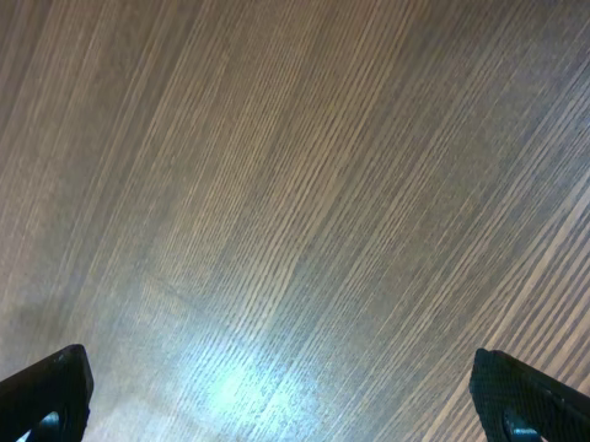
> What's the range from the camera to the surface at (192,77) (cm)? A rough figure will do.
26
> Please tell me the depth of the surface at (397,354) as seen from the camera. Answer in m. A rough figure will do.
0.25
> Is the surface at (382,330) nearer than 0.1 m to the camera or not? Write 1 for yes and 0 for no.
0
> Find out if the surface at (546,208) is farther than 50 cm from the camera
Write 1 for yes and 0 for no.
0
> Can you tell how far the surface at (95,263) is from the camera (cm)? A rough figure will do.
30
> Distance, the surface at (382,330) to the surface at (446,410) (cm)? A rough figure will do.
6
